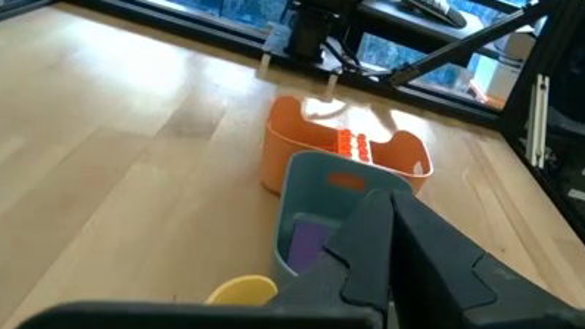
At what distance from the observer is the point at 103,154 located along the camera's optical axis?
431 millimetres

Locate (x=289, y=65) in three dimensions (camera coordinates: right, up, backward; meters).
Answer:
(-0.003, 0.155, -0.741)

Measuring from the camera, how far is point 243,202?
421mm

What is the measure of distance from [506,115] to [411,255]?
767mm

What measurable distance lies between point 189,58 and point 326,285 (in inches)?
25.72

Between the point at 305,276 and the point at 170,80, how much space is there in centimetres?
56.8

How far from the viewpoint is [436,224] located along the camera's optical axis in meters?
0.082

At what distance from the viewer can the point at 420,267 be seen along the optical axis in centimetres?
7.2

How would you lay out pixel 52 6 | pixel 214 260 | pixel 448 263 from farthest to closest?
1. pixel 52 6
2. pixel 214 260
3. pixel 448 263

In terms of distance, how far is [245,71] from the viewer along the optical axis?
699 millimetres

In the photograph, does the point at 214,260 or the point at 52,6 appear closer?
the point at 214,260

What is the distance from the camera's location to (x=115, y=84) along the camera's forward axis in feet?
1.804

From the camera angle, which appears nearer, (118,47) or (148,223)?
(148,223)

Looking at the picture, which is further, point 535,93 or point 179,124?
point 535,93

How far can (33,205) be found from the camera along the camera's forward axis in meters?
0.367

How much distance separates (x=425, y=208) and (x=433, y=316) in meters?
0.028

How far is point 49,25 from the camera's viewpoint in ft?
2.113

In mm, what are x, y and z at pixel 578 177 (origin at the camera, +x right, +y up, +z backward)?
(505, -25, -792)

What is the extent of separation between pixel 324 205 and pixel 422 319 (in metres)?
0.340

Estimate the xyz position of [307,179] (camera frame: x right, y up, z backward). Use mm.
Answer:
(13, -12, -396)

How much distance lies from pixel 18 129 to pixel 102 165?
3.17 inches

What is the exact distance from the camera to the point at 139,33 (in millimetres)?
713

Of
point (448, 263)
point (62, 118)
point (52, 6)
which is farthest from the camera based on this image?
point (52, 6)
